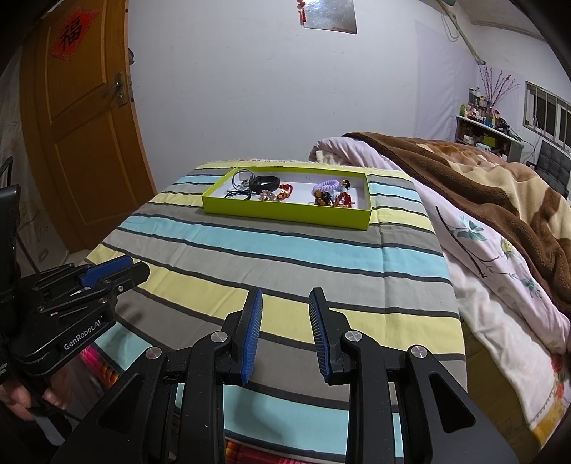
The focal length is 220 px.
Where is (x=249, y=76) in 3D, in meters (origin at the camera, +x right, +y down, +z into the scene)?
(-0.207, -0.984, 1.053)

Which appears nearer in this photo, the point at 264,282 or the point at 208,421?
the point at 208,421

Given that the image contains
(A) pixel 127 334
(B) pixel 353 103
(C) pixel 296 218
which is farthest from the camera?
(B) pixel 353 103

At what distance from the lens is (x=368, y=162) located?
612 millimetres

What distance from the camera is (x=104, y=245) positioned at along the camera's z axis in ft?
1.050

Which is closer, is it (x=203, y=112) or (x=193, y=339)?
(x=193, y=339)

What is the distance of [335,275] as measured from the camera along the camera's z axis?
0.811 ft

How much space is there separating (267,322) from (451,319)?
0.655 ft

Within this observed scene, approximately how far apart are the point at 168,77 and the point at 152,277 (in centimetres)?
131.7

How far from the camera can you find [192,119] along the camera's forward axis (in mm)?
1129

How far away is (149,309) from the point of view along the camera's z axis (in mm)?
214

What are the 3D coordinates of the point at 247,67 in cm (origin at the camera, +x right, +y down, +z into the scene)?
(-21.8, -103.2, 101.3)

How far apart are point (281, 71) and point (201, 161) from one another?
30.83 inches

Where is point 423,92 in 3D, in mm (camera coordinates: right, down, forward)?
(1195, -1257, 1282)

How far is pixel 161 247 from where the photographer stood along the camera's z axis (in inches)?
12.06

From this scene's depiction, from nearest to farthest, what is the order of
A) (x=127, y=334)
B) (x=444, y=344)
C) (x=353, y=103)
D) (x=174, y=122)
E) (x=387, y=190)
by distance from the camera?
1. (x=444, y=344)
2. (x=127, y=334)
3. (x=387, y=190)
4. (x=174, y=122)
5. (x=353, y=103)

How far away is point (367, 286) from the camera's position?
0.230 m

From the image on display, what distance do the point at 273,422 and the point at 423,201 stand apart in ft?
1.730

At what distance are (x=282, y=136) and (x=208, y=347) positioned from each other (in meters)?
1.461

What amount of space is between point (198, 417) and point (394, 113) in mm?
1922

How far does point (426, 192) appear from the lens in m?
0.464

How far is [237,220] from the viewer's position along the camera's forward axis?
0.350 m

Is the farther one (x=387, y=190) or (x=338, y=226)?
(x=387, y=190)
